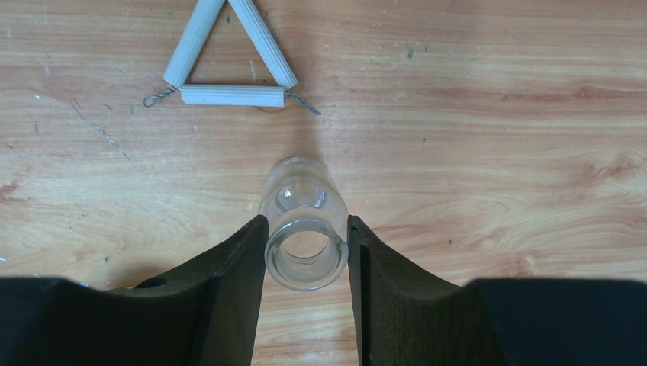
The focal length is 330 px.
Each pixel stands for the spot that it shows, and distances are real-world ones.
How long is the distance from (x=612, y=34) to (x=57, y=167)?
1.128 ft

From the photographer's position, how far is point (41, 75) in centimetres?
16.9

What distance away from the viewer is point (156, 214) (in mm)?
203

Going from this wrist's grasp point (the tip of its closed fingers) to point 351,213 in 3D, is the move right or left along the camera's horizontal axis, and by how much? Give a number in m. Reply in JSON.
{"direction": "right", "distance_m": 0.027}

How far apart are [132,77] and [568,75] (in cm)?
26.3

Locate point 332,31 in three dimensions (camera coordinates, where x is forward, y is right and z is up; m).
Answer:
(0.181, 0.006, 0.083)

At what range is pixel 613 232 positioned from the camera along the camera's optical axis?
25.9cm

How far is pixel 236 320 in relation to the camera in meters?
0.089

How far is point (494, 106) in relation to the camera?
0.685 feet

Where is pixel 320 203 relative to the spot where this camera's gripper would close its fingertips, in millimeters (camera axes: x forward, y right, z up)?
(1, 6, 9)

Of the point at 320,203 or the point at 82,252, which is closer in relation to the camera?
the point at 320,203

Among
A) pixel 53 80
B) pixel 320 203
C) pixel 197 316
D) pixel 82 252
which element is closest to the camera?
pixel 197 316

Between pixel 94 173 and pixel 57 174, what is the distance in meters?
0.020

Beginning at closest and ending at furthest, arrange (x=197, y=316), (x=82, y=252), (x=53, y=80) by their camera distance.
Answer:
(x=197, y=316) < (x=53, y=80) < (x=82, y=252)

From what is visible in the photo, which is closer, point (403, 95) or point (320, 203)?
point (320, 203)

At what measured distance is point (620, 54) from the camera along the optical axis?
0.209 meters

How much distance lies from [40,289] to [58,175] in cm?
19.7

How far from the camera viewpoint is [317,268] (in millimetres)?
138

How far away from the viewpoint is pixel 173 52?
0.572 ft

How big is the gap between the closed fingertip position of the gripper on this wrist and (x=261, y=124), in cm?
7.5

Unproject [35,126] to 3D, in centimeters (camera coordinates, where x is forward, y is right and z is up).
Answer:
(17.7, -15.6, 3.0)

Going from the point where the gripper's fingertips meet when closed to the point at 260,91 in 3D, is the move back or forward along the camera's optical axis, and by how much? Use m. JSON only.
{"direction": "forward", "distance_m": 0.024}

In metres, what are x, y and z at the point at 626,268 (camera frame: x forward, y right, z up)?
(0.274, 0.258, -0.074)

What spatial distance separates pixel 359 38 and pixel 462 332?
178 millimetres

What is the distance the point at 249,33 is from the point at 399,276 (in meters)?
0.146

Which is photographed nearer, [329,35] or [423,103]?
[329,35]

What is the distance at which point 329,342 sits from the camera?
257mm
